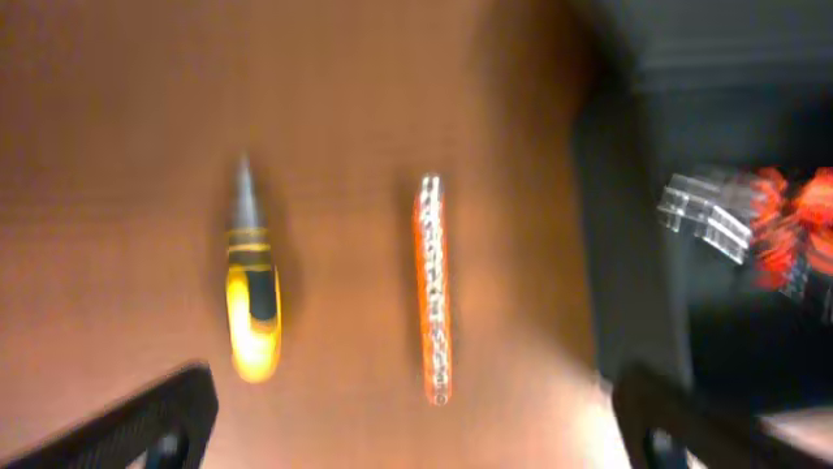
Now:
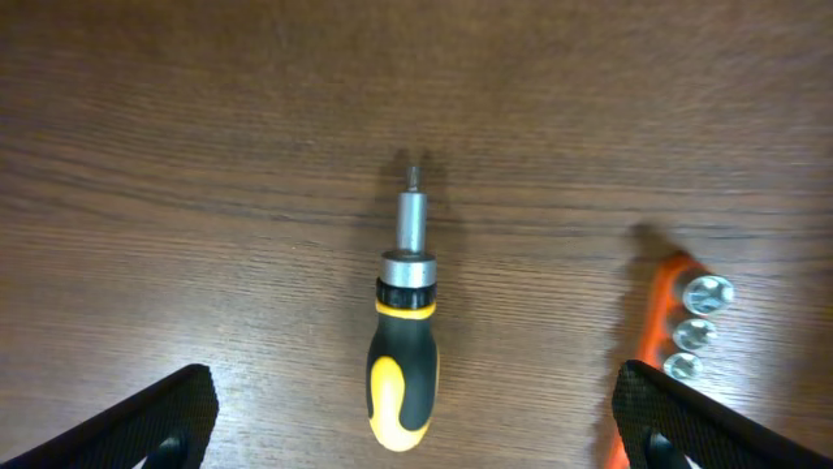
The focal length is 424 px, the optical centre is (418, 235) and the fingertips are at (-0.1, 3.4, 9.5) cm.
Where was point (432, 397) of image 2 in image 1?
[275, 309]
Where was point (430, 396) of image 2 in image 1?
[272, 307]
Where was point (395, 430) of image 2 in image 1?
[248, 337]
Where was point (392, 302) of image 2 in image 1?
[236, 241]
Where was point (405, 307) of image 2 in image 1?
[245, 242]
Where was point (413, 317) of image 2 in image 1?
[251, 248]
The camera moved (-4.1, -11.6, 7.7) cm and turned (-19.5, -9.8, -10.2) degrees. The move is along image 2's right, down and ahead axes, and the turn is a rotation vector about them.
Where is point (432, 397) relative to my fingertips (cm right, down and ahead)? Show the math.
Match in image 1: (275, 309)
Lens distortion: small
Without the rotation = (275, 309) rotated by (19.5, 9.8, 10.2) degrees = (354, 144)
Parallax in y = 144 - 397 = -253 px
Pixels from centre = 144 - 235 = -91 px
Depth = (focal length × move down - pixels from centre × move ahead) / parallax = (424 × (-11.6) - (-91) × 7.7) / (-253) = (-4918.4 - (-700.7)) / (-253) = -4217.7 / (-253) = 16.7 cm
Right of the camera = (x - centre x) × depth / focal length = (432 - 418) × 16.7 / 424 = 0.6 cm
Down from the camera = (y - centre y) × depth / focal length = (397 - 235) × 16.7 / 424 = 6.4 cm
Offset = (right, down, depth) - fingertips = (0.6, 6.4, 16.7) - (-0.1, 3.4, 9.5) = (0.7, 3.0, 7.2) cm
Between the fingers? no
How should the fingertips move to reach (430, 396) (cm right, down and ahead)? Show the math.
Match in image 1: (272, 307)
Lens distortion: small
Without the rotation = (272, 307) rotated by (19.5, 9.8, 10.2) degrees = (351, 142)
Parallax in y = 142 - 396 = -254 px
Pixels from centre = 142 - 235 = -93 px
Depth = (focal length × move down - pixels from centre × move ahead) / parallax = (424 × (-11.6) - (-93) × 7.7) / (-254) = (-4918.4 - (-716.1)) / (-254) = -4202.3 / (-254) = 16.5 cm
Right of the camera = (x - centre x) × depth / focal length = (430 - 418) × 16.5 / 424 = 0.5 cm
Down from the camera = (y - centre y) × depth / focal length = (396 - 235) × 16.5 / 424 = 6.3 cm
Offset = (right, down, depth) - fingertips = (0.5, 6.3, 16.5) - (-0.1, 3.4, 9.5) = (0.6, 2.9, 7.0) cm
Between the fingers? no
